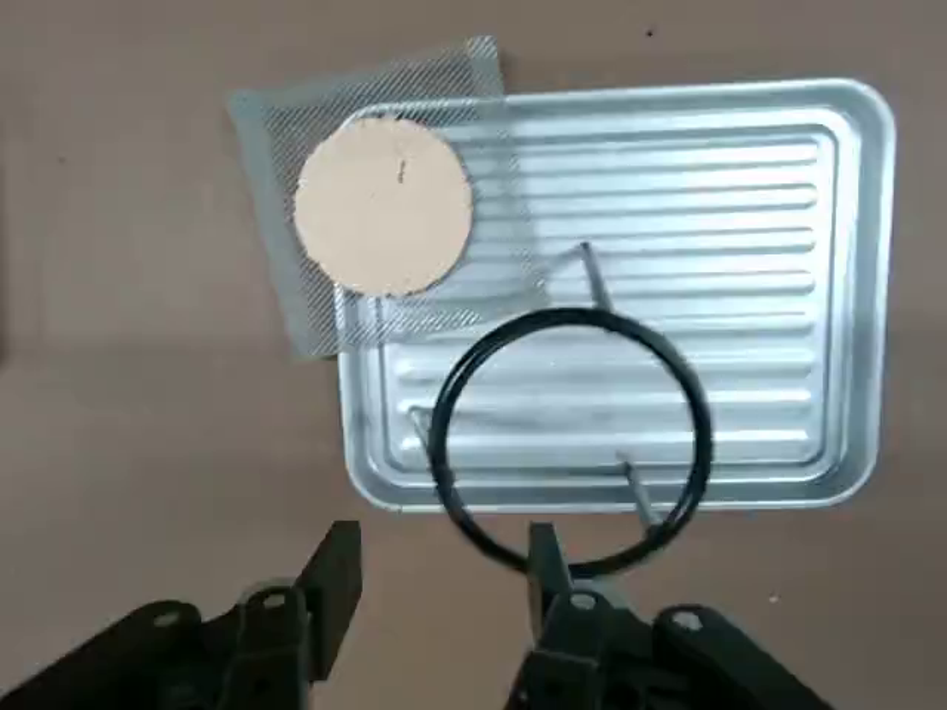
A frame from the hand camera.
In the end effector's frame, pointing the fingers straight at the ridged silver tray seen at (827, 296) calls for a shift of 17.5 centimetres to the right and 6.7 centimetres up.
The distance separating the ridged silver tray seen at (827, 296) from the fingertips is 22.7 centimetres.
